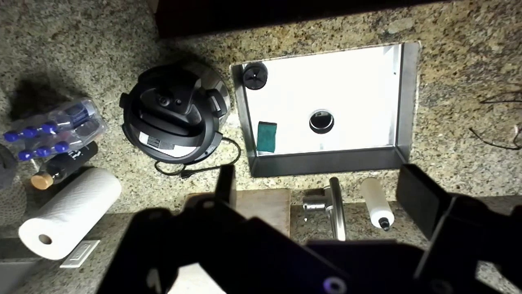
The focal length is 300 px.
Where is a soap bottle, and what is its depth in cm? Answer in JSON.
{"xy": [375, 200], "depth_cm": 90.8}
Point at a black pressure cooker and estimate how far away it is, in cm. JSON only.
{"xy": [175, 114], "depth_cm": 68.1}
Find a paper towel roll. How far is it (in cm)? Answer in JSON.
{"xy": [73, 212], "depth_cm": 88.8}
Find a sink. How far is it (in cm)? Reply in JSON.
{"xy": [324, 161], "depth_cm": 107.9}
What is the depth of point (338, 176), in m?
1.01
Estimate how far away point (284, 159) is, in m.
1.12
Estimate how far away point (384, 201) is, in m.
0.90
